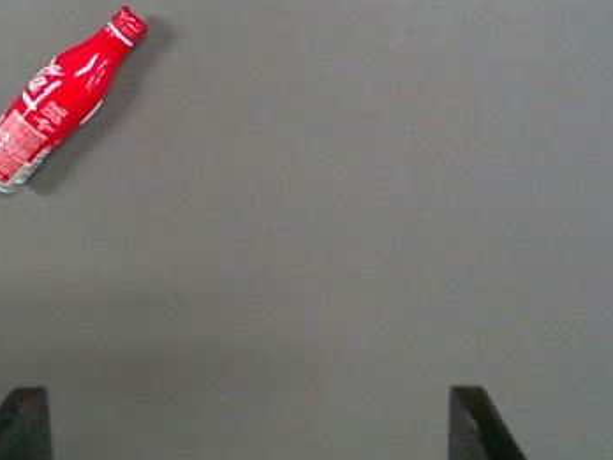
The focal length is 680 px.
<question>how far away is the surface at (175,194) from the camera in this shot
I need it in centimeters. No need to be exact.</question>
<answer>~61 cm</answer>
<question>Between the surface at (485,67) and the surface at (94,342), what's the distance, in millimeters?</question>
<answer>~433 mm</answer>
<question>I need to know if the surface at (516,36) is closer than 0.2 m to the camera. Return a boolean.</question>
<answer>false</answer>
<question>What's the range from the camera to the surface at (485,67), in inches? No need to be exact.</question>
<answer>~23 in</answer>
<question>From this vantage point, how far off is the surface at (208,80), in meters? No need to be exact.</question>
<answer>~0.59 m</answer>
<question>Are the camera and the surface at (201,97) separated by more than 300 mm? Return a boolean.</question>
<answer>true</answer>
